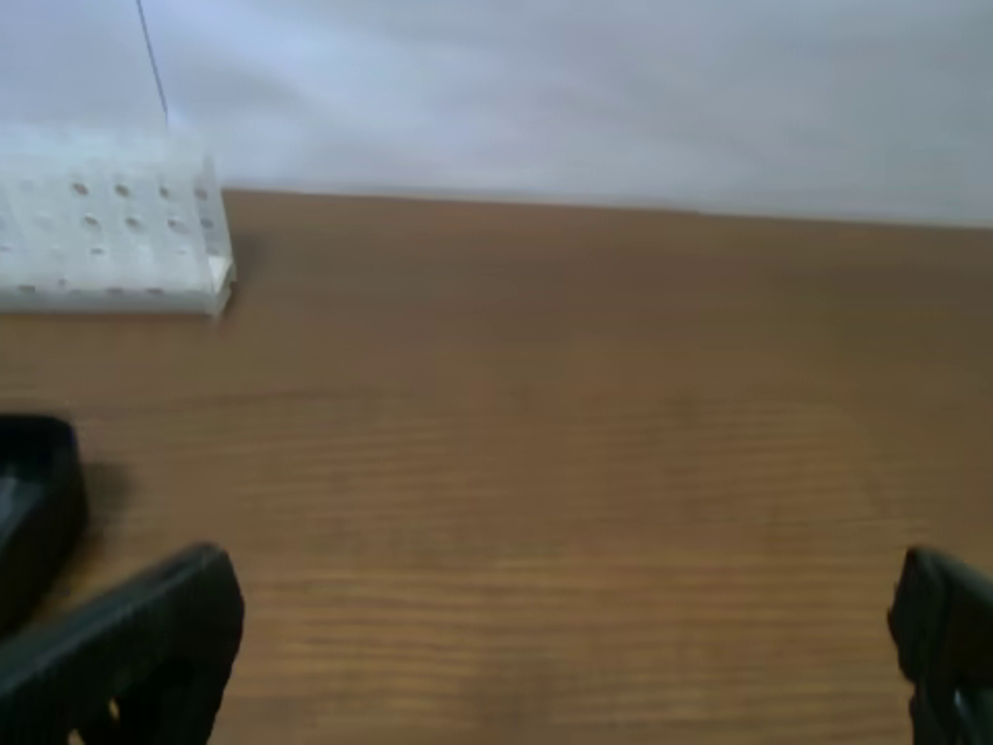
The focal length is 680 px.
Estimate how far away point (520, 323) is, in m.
0.441
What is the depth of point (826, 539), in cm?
32.0
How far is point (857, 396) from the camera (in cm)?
41.6
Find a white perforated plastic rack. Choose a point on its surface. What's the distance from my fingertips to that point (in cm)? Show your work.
Where the fingertips would meet: pixel (566, 587), depth ≈ 9.9 cm
White perforated plastic rack: pixel (67, 218), depth ≈ 36.8 cm
Forward = object depth − fingertip depth = 36.8 − 9.9 = 26.9 cm
Right of the fingertips ≈ -27.2 cm
Down from the fingertips ≈ -11.9 cm
Straight-line distance = √(forward² + right² + down²) = √(26.9² + (-27.2)² + (-11.9)²) = 40.1 cm
